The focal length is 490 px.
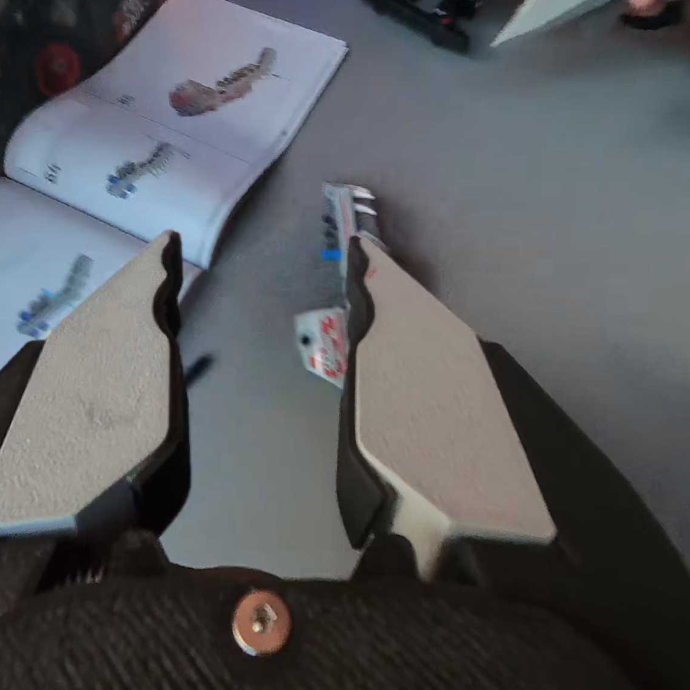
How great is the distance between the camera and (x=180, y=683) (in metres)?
0.048

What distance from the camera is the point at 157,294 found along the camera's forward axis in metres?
0.098

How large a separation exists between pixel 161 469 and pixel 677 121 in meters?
0.376

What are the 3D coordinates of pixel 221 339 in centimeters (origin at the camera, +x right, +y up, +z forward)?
(-6.3, 0.5, 22.8)

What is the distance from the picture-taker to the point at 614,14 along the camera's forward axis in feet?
1.153

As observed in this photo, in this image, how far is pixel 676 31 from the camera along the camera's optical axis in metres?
0.354

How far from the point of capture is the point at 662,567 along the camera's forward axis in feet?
0.229

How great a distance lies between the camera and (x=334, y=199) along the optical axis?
244 mm

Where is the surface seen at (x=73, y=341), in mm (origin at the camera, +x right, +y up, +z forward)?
(-52, 1, 84)

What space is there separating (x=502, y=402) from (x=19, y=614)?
7.2 cm

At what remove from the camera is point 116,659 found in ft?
0.159

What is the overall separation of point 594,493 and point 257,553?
16.0cm

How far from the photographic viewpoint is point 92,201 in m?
0.224

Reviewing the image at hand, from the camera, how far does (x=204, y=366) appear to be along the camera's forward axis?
222mm

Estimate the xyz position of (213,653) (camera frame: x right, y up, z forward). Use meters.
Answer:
(-0.014, -0.030, 0.050)
